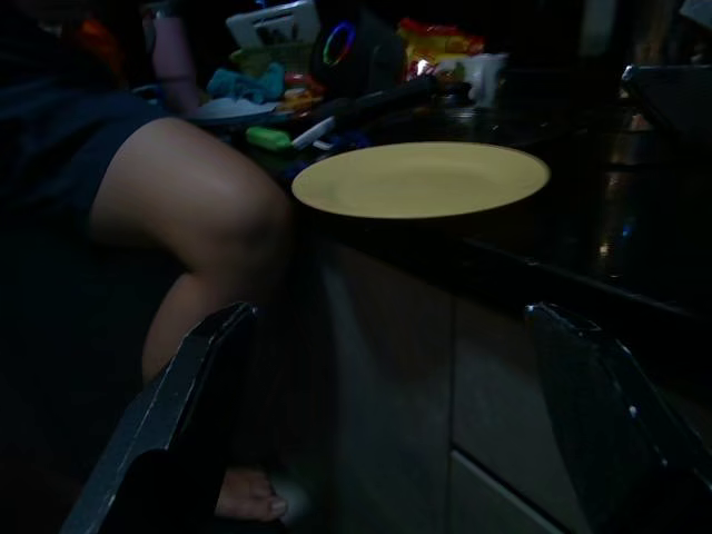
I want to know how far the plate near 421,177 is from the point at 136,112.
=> ~0.317 m
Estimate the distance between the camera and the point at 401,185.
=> ~0.424 m
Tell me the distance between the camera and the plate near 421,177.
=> ~0.439 m
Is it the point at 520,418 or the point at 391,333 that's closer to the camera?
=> The point at 520,418
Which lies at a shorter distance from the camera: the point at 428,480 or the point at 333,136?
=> The point at 428,480
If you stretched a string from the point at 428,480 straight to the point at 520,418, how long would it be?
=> ~0.184 m
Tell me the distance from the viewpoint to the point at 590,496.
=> ~0.078 m
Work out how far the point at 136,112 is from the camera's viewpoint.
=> ~0.489 m
